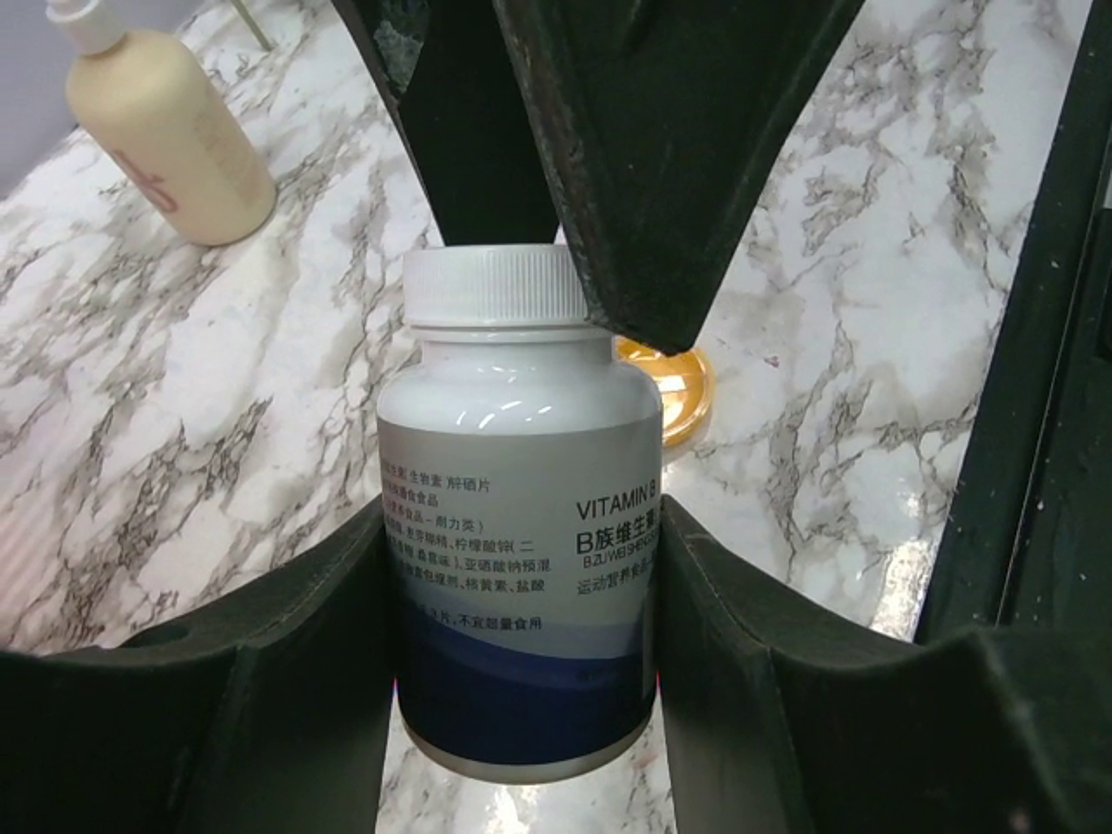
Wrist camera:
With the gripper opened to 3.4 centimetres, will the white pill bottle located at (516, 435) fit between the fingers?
no

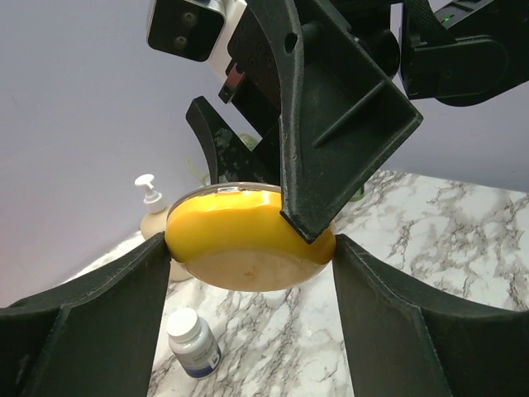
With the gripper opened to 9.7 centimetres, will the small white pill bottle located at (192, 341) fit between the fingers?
yes

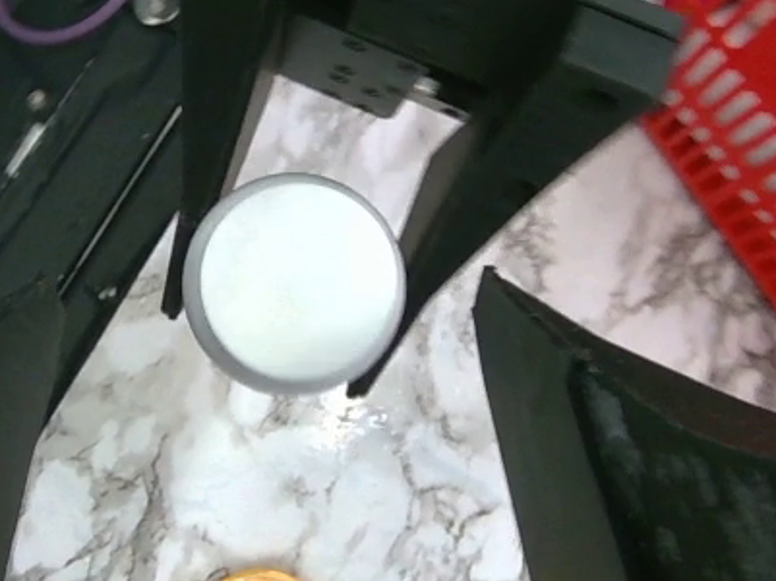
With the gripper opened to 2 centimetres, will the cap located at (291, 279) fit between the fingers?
no

